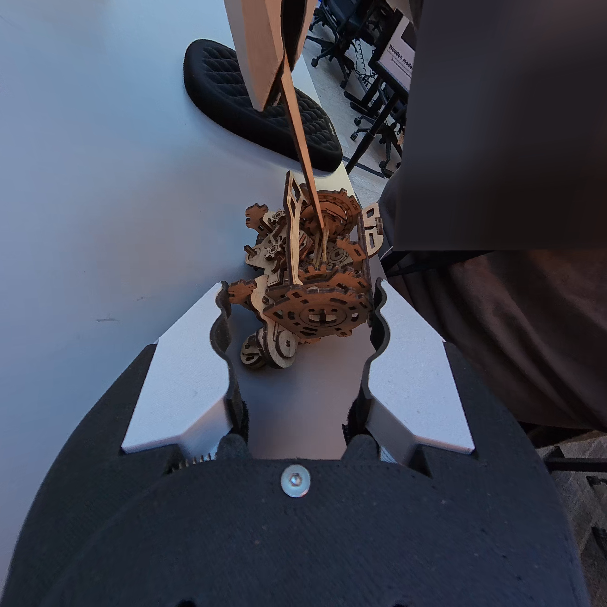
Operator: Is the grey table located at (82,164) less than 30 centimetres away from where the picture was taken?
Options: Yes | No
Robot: Yes
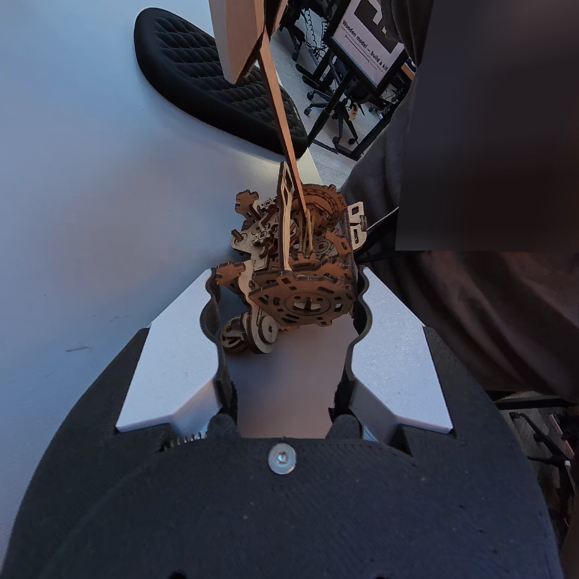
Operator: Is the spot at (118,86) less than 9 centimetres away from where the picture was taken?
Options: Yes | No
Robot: No
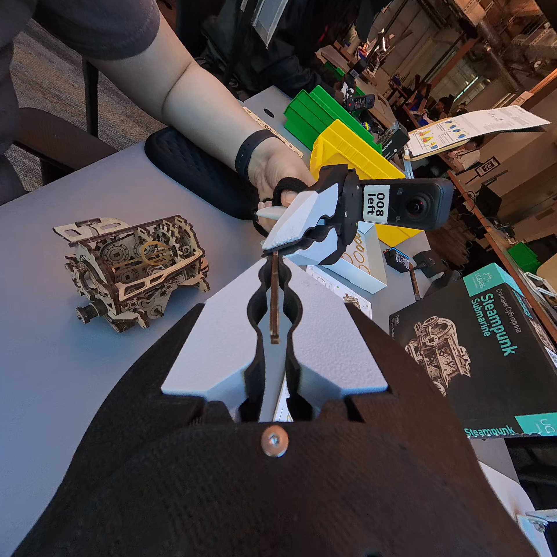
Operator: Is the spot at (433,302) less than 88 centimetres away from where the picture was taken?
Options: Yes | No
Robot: Yes
